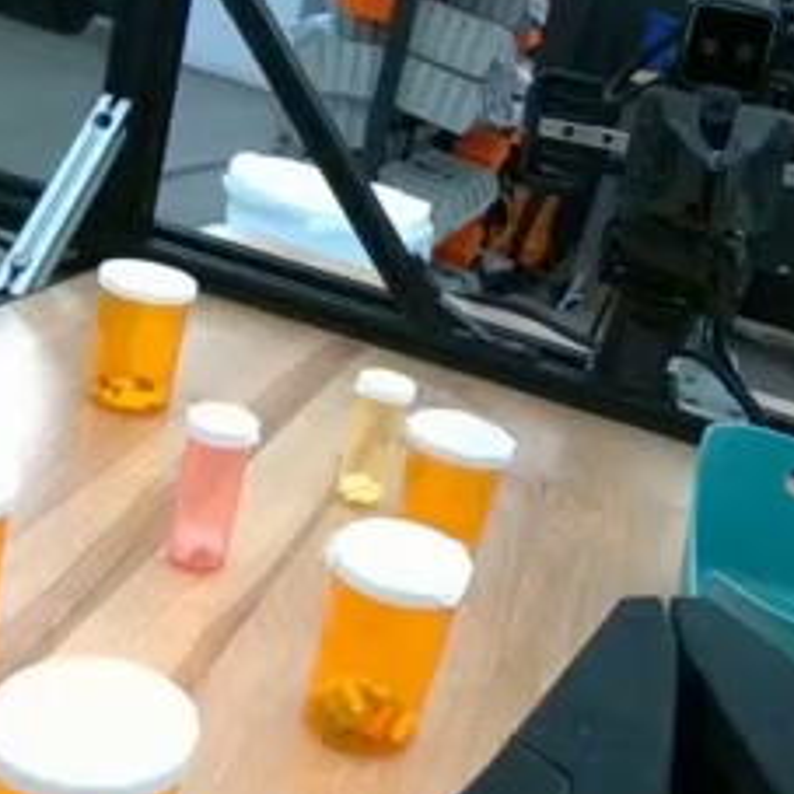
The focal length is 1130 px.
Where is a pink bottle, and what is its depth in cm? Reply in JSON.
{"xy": [222, 424], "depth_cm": 42.1}
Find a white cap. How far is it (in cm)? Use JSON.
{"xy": [92, 725], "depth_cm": 24.5}
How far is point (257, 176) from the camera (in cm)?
237.0
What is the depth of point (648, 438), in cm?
74.3
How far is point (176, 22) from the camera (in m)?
0.710
